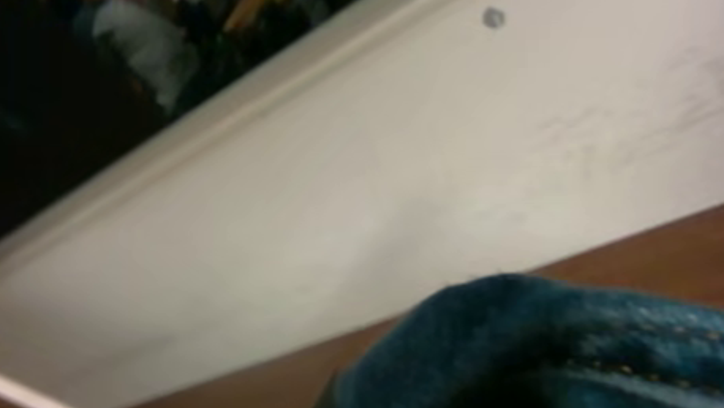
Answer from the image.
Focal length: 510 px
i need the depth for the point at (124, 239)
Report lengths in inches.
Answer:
26.0 in
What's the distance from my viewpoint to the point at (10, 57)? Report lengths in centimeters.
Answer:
131.7 cm
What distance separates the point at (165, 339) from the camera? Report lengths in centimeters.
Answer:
81.5 cm
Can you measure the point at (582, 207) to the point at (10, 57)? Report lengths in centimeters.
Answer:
142.7 cm
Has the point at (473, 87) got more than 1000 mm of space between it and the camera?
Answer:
No
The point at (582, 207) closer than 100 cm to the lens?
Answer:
Yes
